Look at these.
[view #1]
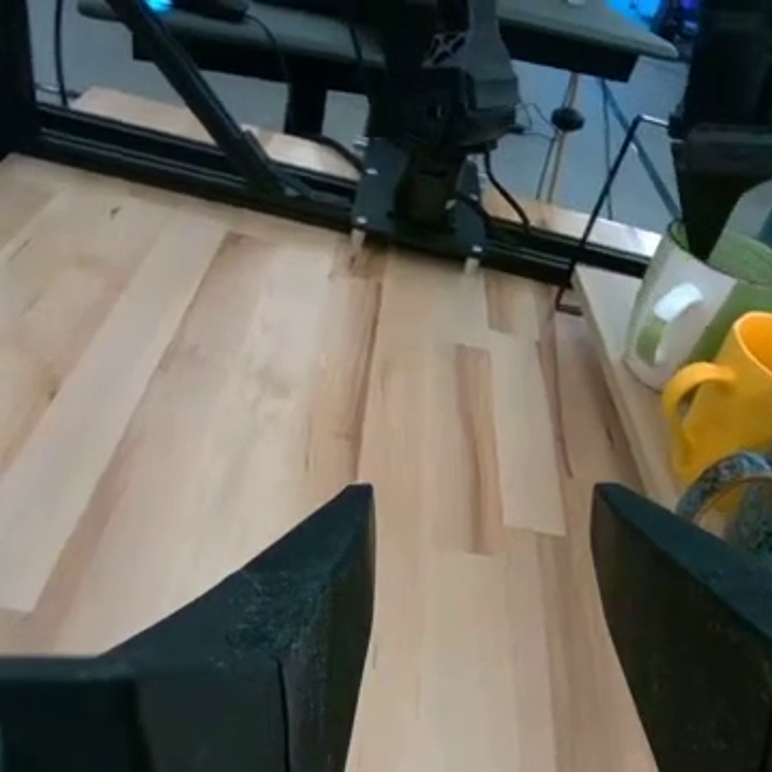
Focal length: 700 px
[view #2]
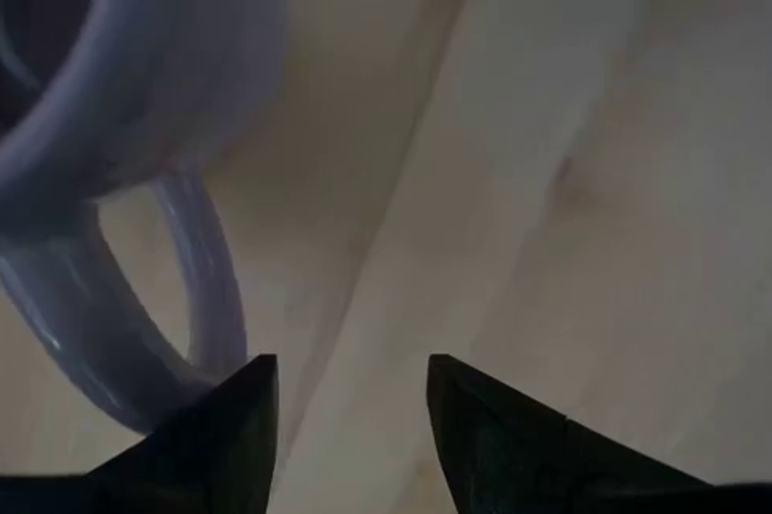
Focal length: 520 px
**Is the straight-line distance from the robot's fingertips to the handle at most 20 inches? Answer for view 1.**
yes

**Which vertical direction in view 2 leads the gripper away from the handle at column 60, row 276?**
down

